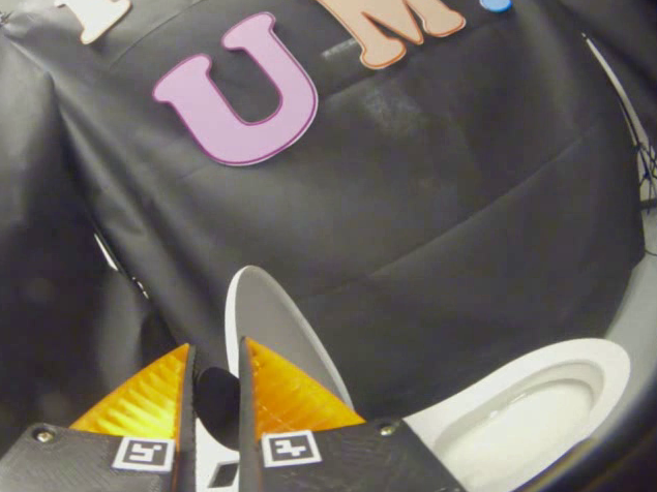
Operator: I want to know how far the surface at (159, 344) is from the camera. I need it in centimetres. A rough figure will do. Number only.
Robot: 56
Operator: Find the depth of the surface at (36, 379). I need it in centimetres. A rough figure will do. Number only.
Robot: 30
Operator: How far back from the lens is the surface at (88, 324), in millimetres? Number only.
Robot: 449
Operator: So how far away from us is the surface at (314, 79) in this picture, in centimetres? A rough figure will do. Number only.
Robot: 61
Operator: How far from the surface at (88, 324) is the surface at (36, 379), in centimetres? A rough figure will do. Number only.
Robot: 16
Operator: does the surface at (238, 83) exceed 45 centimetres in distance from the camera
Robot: Yes
